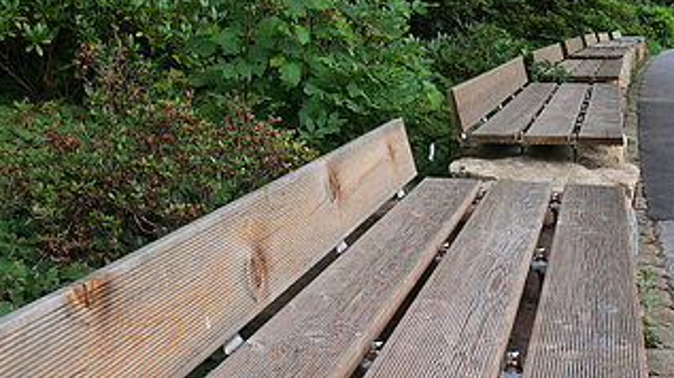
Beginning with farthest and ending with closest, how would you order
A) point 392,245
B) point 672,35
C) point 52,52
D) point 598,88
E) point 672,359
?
point 672,35 > point 598,88 > point 52,52 > point 672,359 > point 392,245

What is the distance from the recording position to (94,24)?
16.9 feet

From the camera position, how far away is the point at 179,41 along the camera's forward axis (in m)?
5.22

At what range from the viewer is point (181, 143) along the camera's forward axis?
132 inches

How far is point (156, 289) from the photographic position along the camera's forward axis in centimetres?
168

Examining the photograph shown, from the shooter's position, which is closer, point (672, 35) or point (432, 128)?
point (432, 128)

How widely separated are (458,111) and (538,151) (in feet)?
2.48

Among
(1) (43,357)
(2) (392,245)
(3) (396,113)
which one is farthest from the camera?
(3) (396,113)

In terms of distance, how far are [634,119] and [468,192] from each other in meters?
6.77

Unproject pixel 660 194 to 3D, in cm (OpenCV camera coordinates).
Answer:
(231, 5, 641)

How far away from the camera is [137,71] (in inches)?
165

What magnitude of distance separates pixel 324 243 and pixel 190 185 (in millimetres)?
820

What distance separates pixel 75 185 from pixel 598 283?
1.76m

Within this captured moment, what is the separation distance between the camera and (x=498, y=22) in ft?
41.0

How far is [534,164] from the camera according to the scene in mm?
4662

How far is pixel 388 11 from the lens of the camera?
4656 mm

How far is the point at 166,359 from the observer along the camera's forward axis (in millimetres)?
1702

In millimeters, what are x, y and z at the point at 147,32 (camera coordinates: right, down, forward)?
(-1101, -903, 5120)

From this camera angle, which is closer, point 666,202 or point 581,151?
point 581,151

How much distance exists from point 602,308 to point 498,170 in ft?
7.14

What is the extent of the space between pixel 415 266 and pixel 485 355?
629 mm

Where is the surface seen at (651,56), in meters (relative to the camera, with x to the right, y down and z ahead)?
(8.04, -3.37, 23.24)

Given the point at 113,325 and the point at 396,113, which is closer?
the point at 113,325
